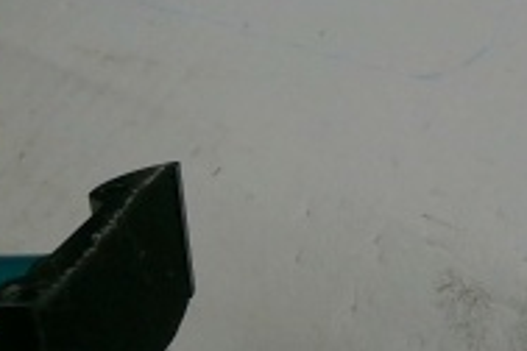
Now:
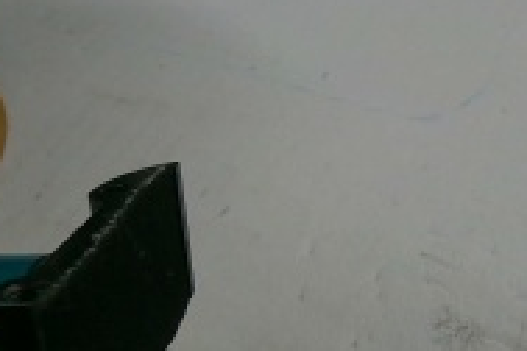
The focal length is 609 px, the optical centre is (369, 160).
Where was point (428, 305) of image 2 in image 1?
[430, 267]
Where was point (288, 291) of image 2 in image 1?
[284, 253]
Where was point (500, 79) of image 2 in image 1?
[505, 37]
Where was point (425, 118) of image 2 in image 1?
[427, 76]
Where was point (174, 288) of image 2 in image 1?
on the gripper
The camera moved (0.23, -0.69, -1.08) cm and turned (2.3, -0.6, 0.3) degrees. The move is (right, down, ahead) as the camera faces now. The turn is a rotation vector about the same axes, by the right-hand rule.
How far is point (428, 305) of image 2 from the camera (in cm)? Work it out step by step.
Same point in image 1: (430, 267)
Lens distortion: small
Corrected for the turn = (430, 267) rotated by (-2.3, 0.6, -0.3) degrees = (438, 292)
Parallax in y = 292 - 305 = -13 px
Pixels from centre = 292 - 160 = 132 px
Depth = (focal length * move down - pixels from centre * move ahead) / parallax = (609 * (-0.69) - 132 * (-1.08)) / (-13) = (-420.21 - (-142.56)) / (-13) = -277.65 / (-13) = 21.4 cm
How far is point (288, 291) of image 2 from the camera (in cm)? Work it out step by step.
Same point in image 1: (284, 253)
Lens distortion: small
Corrected for the turn = (284, 253) rotated by (-2.3, 0.6, -0.3) degrees = (290, 278)
Parallax in y = 278 - 291 = -13 px
Pixels from centre = 278 - 160 = 118 px
Depth = (focal length * move down - pixels from centre * move ahead) / parallax = (609 * (-0.69) - 118 * (-1.08)) / (-13) = (-420.21 - (-127.44)) / (-13) = -292.77 / (-13) = 22.5 cm
